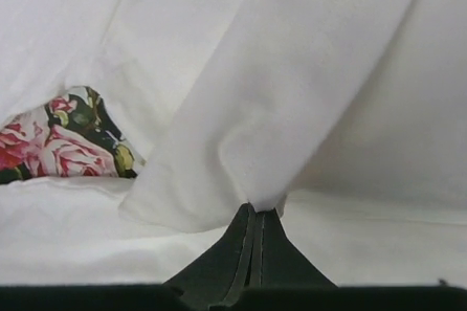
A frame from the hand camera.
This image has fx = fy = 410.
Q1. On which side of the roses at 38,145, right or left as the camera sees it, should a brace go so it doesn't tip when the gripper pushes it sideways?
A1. Left

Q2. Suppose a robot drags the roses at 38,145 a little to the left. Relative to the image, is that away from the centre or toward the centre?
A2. Away from the centre

